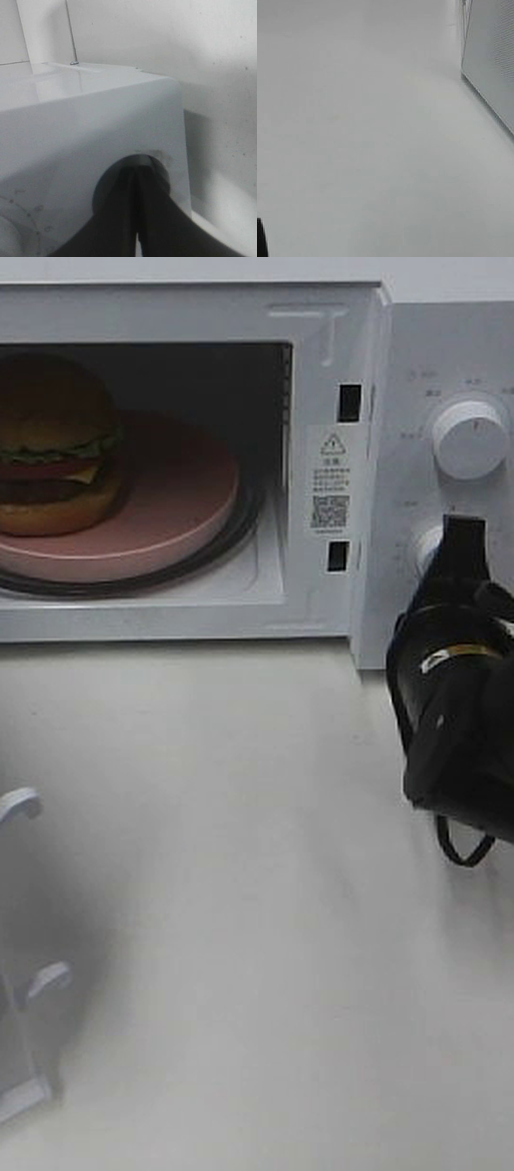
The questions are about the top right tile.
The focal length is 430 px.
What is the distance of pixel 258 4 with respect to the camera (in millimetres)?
676

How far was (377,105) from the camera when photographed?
0.52 metres

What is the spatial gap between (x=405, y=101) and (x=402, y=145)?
71mm

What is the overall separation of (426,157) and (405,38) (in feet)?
0.73

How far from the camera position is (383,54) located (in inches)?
23.07

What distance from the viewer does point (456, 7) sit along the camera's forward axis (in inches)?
26.18

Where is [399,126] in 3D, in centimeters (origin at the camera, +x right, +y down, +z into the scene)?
(1.6, -0.2, 49.1)

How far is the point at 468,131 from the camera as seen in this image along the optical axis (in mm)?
481

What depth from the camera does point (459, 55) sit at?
58.1 cm

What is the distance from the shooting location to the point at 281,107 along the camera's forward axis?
519 millimetres

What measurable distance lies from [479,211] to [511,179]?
53 millimetres

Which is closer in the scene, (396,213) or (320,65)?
(396,213)

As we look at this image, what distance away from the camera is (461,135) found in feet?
1.57

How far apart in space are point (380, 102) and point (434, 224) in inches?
7.02

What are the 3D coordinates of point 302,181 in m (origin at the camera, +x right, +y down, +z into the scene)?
(-0.082, 0.053, 0.443)

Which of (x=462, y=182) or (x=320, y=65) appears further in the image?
(x=320, y=65)

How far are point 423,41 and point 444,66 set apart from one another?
0.06 meters

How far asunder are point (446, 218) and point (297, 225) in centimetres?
13.7

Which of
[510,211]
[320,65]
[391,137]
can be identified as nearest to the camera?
[510,211]

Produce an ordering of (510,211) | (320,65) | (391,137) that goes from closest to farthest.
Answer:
(510,211), (391,137), (320,65)

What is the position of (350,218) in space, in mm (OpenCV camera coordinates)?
(-32, 85, 410)

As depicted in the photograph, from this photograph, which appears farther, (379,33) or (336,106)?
(379,33)

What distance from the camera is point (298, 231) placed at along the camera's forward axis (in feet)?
1.33
